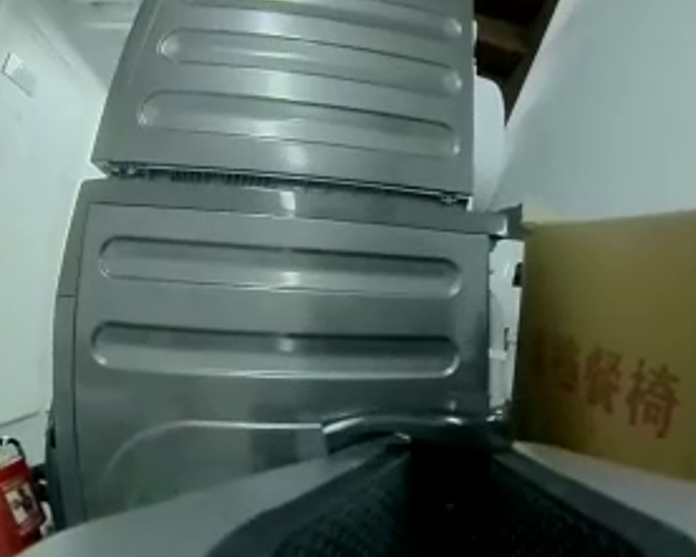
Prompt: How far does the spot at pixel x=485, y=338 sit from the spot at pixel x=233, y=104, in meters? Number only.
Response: 0.413

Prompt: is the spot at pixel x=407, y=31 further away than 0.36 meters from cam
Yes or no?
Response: yes

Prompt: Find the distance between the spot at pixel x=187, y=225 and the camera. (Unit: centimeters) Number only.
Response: 42.3

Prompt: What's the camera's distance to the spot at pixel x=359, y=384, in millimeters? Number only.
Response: 420

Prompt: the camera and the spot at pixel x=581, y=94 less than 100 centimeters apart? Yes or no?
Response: no

